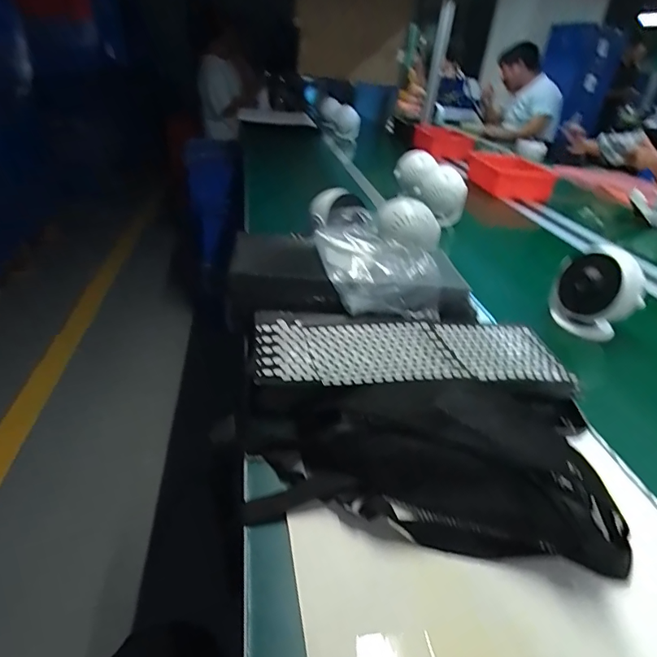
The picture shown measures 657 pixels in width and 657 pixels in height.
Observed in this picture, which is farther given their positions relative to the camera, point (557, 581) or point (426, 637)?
point (557, 581)

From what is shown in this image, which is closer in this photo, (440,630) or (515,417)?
(440,630)

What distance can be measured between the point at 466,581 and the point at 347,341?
10.96 inches

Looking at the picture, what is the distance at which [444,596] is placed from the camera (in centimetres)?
34.1

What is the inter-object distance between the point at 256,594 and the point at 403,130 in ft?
7.988

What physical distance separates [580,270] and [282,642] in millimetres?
657

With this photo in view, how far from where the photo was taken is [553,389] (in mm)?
517

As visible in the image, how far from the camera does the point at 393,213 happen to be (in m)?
0.775

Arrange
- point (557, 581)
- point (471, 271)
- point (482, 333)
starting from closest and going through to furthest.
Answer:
1. point (557, 581)
2. point (482, 333)
3. point (471, 271)

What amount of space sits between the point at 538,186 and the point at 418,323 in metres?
1.080

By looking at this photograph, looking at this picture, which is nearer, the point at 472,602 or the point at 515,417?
the point at 472,602

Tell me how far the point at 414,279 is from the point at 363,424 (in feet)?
0.820

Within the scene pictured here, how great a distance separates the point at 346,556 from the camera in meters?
0.363

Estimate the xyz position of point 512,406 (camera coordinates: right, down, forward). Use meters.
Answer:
(0.182, 0.078, 0.450)

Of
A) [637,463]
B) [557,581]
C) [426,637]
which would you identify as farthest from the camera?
[637,463]

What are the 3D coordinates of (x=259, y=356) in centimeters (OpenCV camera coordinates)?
(-7.7, 3.2, 51.1)

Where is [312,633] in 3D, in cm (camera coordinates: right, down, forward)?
(-1.1, 21.1, 31.5)

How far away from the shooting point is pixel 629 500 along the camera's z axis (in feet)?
1.398

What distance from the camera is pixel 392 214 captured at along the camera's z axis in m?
0.775

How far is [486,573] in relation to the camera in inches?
13.92

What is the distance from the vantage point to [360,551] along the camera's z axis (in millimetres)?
368

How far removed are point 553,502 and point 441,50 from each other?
2.132 metres

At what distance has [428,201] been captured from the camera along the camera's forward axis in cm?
107.4
